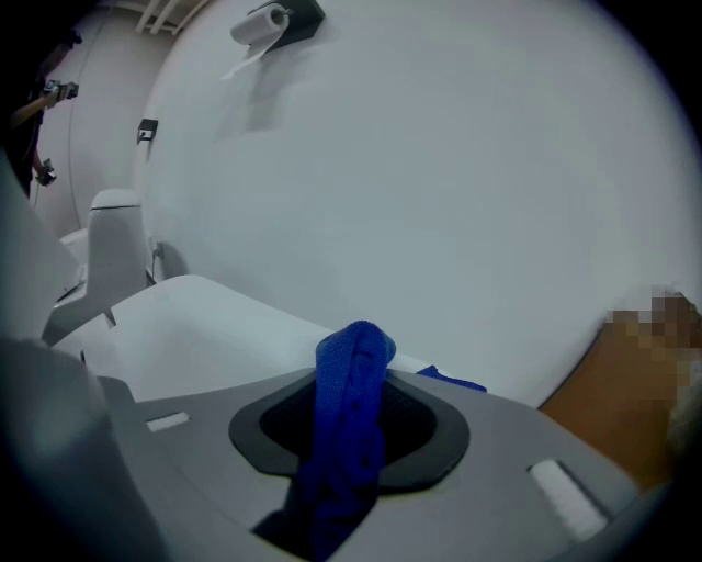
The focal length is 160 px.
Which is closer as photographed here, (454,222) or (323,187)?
(454,222)

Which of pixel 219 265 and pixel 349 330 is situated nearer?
pixel 349 330

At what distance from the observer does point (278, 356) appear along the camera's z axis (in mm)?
129

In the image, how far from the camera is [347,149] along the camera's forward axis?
8.29 inches

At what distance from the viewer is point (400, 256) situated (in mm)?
238

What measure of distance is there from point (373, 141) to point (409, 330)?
0.302 meters

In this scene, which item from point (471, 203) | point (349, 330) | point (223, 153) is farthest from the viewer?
point (223, 153)

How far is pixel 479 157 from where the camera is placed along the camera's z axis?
159 millimetres

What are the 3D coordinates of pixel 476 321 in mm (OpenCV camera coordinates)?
(202, 60, 227)

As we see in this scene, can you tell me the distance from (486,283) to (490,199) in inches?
4.77

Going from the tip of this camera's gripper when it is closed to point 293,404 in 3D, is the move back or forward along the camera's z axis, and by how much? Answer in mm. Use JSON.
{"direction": "back", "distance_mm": 38}

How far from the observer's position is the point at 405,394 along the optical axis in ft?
0.226

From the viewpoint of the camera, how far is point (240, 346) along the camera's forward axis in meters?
0.126

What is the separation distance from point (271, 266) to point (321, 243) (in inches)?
4.94

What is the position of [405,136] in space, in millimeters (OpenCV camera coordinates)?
(75, -206, 181)

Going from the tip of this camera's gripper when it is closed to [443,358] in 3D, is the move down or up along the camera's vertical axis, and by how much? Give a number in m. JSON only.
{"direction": "down", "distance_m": 0.081}

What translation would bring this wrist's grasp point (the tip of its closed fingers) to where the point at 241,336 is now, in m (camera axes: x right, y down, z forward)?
(-0.096, -0.004, 0.028)

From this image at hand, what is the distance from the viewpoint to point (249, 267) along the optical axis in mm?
335

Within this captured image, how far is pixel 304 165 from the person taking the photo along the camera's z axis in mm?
237

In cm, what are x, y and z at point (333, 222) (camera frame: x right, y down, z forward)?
(-2.8, -9.7, 25.3)

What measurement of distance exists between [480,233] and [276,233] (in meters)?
0.338

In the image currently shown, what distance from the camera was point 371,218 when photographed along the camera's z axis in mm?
234

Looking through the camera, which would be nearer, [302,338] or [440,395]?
[440,395]

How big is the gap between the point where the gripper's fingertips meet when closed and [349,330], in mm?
28

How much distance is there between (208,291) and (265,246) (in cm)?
15.7

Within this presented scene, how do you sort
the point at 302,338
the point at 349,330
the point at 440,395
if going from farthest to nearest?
1. the point at 302,338
2. the point at 349,330
3. the point at 440,395

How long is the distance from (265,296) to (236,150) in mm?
339
